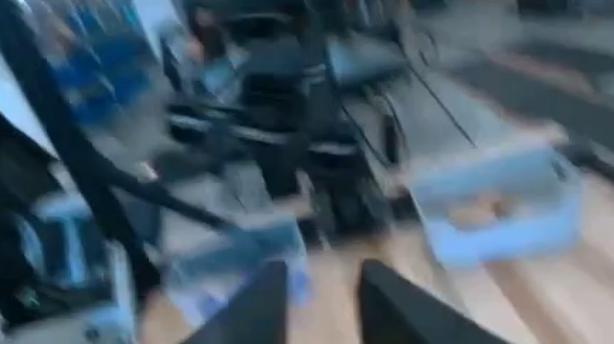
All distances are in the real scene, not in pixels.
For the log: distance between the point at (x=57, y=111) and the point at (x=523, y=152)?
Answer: 64.8 cm.
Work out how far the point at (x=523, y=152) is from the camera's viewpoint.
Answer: 67.7 cm.
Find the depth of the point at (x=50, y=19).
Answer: 414.7 cm.
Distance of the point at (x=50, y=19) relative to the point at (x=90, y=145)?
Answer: 430.0 cm.
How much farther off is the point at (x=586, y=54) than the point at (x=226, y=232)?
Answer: 299.1 cm.
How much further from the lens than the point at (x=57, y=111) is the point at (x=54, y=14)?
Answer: 355.2 cm.
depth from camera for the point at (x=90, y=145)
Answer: 62.8 cm.
